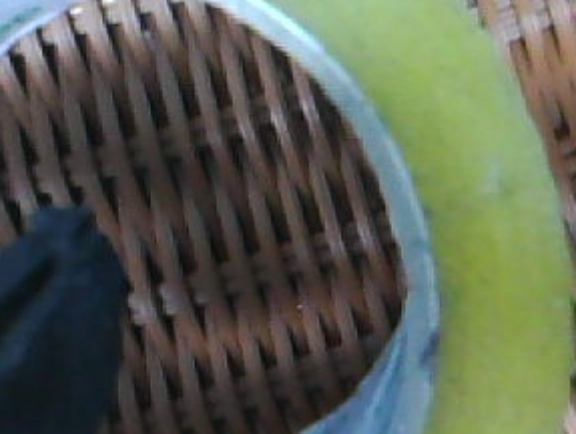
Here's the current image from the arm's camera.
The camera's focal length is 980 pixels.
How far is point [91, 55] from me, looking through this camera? about 6.4 inches
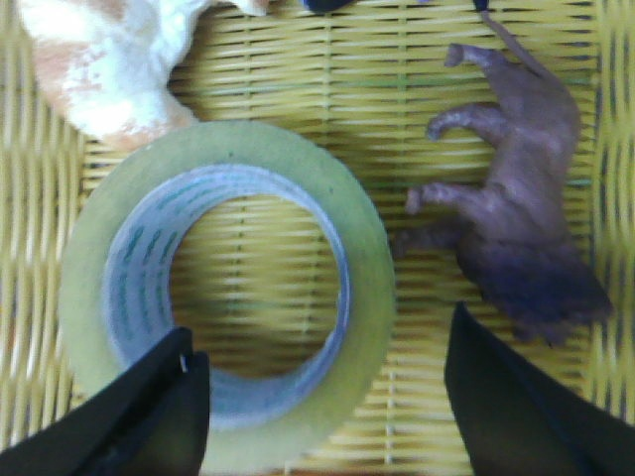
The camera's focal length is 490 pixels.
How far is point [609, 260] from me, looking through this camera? about 7.3 inches
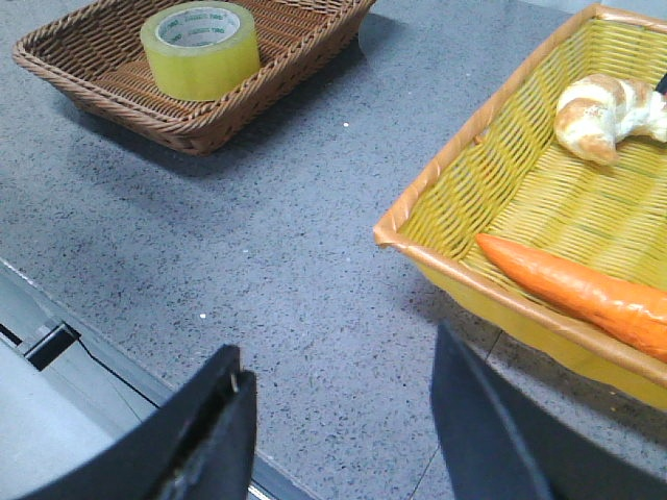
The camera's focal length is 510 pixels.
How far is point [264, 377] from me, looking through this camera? about 13.0 inches
